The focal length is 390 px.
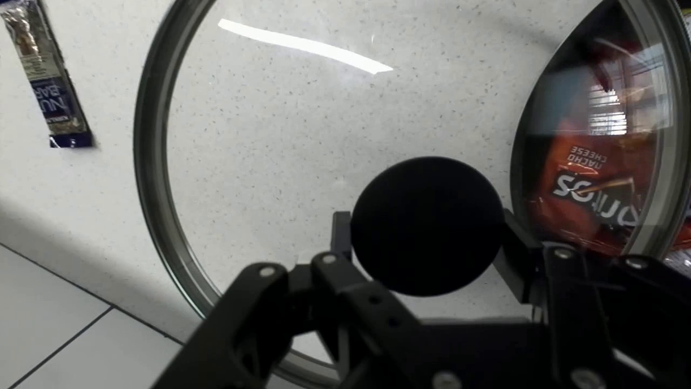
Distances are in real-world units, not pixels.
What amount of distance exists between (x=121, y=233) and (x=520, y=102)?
0.463m

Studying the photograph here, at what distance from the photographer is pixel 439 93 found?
0.331 meters

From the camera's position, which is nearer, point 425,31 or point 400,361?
point 400,361

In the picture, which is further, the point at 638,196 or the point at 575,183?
the point at 575,183

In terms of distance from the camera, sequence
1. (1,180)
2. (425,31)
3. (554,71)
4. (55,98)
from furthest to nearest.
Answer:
(1,180), (55,98), (425,31), (554,71)

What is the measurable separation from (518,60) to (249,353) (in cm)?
29.9

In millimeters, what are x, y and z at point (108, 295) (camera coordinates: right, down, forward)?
(-322, 141, 528)

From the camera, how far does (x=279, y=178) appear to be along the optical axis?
39.9 centimetres

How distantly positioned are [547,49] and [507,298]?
0.749 feet

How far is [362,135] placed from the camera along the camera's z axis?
0.361 metres

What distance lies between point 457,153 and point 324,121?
123mm

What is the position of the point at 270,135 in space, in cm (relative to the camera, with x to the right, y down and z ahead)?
(-7.7, -5.3, 38.4)

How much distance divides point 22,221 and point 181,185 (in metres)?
0.262

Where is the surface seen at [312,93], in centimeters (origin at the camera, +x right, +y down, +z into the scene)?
(-3.3, -8.7, 35.8)

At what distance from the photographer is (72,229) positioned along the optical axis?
50.0 cm

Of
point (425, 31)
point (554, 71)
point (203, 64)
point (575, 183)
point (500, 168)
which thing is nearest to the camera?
point (554, 71)

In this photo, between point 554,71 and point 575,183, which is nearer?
point 554,71

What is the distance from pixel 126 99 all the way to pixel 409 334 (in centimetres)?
42.8

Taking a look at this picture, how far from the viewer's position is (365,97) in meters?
0.347

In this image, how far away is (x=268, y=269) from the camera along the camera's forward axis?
116 mm

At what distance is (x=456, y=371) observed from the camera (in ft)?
0.234

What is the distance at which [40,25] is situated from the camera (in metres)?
0.391

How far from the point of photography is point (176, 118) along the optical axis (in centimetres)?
40.3
